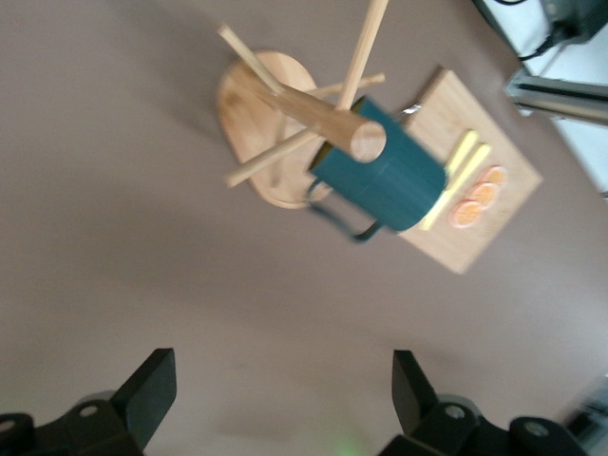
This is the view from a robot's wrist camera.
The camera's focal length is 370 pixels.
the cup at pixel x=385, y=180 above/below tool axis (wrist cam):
up 9.1 centimetres
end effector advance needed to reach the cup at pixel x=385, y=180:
12.5 centimetres
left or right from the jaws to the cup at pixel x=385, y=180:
right
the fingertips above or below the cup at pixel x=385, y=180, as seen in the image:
below
